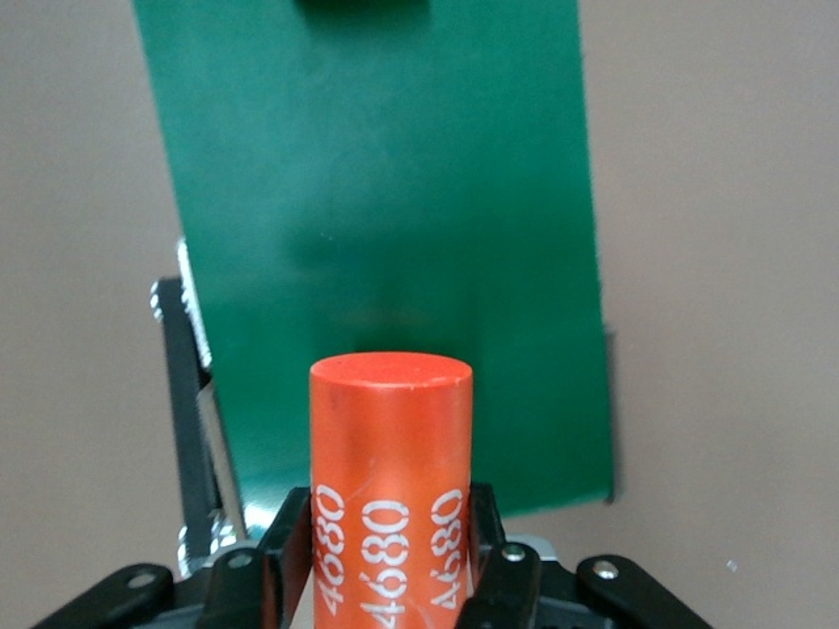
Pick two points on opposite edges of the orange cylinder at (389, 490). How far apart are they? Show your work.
Actual size ≈ 4.3 cm
Edge pixels: (312, 490), (467, 490)
Apparent size = 467 - 312 = 155 px
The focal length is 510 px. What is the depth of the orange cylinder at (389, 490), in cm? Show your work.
Depth = focal length * actual size / apparent size = 510 * 4.3 / 155 = 14.1 cm
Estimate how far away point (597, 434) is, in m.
0.207
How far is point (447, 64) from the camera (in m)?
0.176
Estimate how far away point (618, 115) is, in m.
0.255
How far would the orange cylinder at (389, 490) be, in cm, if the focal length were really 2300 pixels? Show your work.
Depth = focal length * actual size / apparent size = 2300 * 4.3 / 155 = 63.8 cm
